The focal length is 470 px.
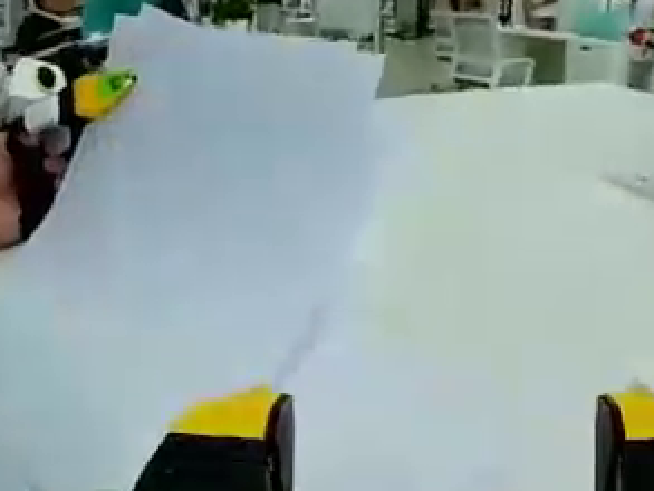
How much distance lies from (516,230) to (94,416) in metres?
0.294

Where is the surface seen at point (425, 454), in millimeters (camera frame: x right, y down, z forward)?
(33, 81, 165)

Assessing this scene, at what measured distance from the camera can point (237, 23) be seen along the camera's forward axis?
118.63 inches

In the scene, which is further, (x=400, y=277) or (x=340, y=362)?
(x=400, y=277)

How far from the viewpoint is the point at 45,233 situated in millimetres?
338

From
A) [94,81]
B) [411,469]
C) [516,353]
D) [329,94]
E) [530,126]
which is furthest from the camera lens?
[530,126]

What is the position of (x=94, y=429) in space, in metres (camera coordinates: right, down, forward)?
(-0.107, 0.083, 0.181)

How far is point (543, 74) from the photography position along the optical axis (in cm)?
335.3

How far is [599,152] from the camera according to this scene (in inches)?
18.75

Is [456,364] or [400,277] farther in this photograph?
[400,277]

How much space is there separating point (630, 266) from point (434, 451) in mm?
192

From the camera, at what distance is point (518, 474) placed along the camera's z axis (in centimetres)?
14.9

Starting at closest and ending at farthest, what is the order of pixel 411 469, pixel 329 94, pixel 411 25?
1. pixel 411 469
2. pixel 329 94
3. pixel 411 25

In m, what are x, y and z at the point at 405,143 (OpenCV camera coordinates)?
(0.090, -0.119, 0.536)

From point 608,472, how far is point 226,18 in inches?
134.23

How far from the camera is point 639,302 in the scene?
0.225 m

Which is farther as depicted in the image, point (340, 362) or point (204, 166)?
point (204, 166)

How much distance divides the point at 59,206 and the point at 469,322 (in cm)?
30.4

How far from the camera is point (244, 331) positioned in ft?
0.798

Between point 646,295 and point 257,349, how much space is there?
22.1 cm

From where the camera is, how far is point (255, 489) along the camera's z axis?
0.075 m

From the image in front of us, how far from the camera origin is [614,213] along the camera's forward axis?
33.0 cm

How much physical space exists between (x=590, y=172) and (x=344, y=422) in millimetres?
375
